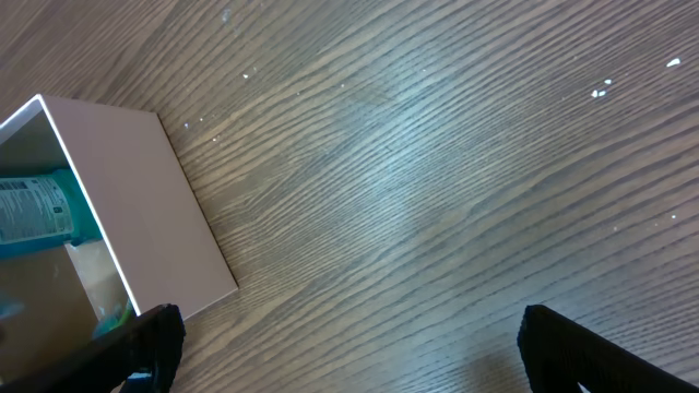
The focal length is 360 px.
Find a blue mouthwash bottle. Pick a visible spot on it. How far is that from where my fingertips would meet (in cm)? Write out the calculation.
Where the fingertips would meet: pixel (345, 325), depth ≈ 9.5 cm
Blue mouthwash bottle: pixel (47, 219), depth ≈ 30.4 cm
Forward = object depth − fingertip depth = 30.4 − 9.5 = 20.9 cm
Right of the fingertips ≈ -25.9 cm
Down from the fingertips ≈ -1.3 cm
Straight-line distance = √(forward² + right² + down²) = √(20.9² + (-25.9)² + (-1.3)²) = 33.3 cm
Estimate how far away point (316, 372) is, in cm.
31.2
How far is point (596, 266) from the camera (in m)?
0.242
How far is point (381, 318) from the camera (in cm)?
29.0
